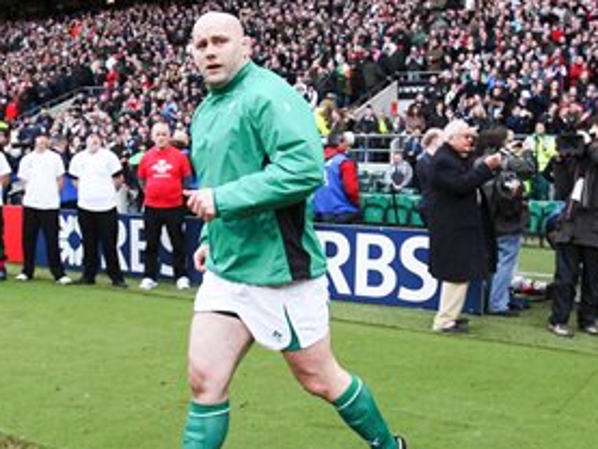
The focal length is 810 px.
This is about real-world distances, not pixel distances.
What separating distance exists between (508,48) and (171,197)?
41.4 feet

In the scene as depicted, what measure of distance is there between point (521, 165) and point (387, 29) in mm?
16653

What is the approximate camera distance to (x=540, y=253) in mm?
12206

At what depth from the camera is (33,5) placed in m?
42.0

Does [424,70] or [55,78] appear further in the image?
[55,78]

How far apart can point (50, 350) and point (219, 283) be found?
3.74 meters

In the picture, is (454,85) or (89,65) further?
(89,65)

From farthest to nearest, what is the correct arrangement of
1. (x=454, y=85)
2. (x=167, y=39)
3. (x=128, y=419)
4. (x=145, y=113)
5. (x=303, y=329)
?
(x=167, y=39)
(x=145, y=113)
(x=454, y=85)
(x=128, y=419)
(x=303, y=329)

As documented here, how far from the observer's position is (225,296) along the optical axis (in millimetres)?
3220

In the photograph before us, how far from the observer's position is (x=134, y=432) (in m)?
4.58

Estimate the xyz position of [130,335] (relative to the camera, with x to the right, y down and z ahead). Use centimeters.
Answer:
(-148, 98, 702)

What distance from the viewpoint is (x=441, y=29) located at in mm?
22267

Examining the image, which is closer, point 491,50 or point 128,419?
point 128,419

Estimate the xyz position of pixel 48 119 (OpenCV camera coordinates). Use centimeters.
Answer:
(-833, -347, 2675)

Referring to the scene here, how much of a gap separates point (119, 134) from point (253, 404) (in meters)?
17.5

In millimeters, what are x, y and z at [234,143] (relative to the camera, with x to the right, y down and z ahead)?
(-257, -317, 3196)

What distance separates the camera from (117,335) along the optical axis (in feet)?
23.0

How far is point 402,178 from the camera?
1406 cm

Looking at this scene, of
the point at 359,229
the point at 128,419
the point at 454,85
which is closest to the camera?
the point at 128,419

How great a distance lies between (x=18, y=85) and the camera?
30445 mm

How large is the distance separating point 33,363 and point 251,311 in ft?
11.4

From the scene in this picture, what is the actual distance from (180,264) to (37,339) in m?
3.01

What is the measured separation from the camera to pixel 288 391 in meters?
5.39
